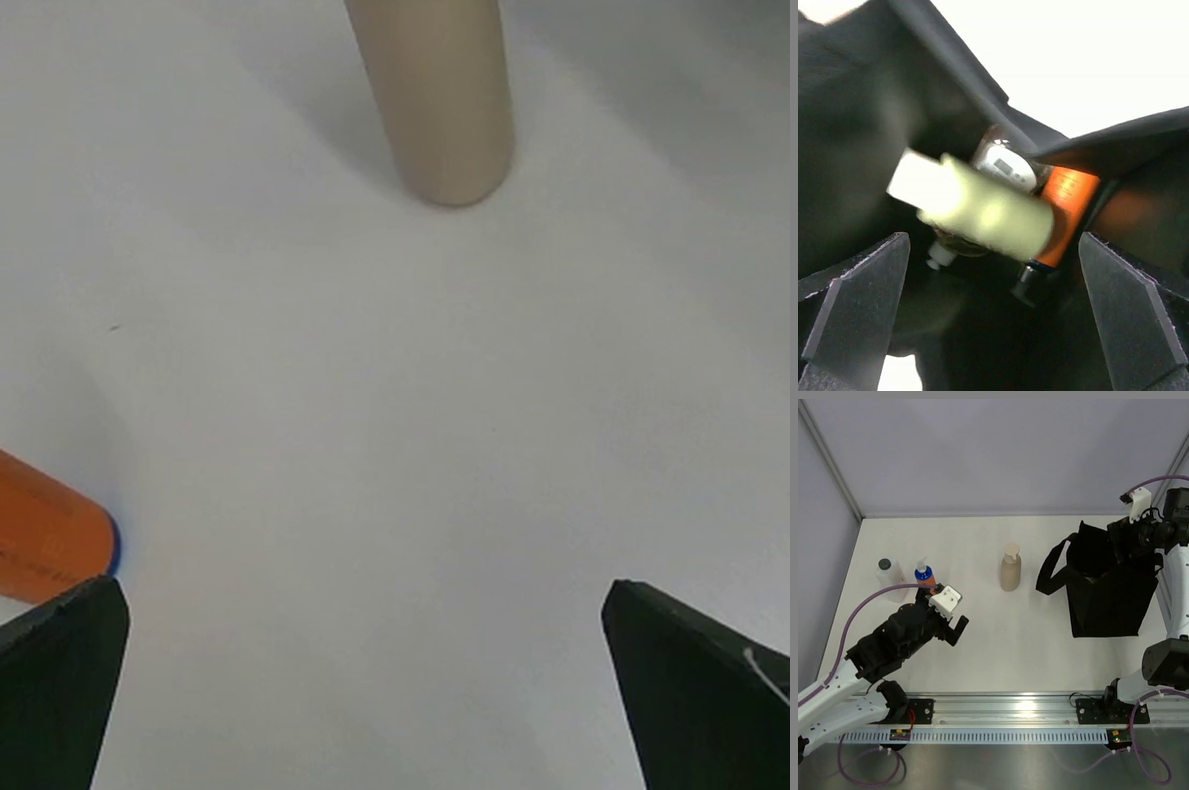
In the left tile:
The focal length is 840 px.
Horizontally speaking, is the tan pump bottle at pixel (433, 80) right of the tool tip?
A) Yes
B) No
A) Yes
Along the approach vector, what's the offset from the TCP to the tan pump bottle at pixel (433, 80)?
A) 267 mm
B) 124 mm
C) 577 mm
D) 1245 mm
A) 267 mm
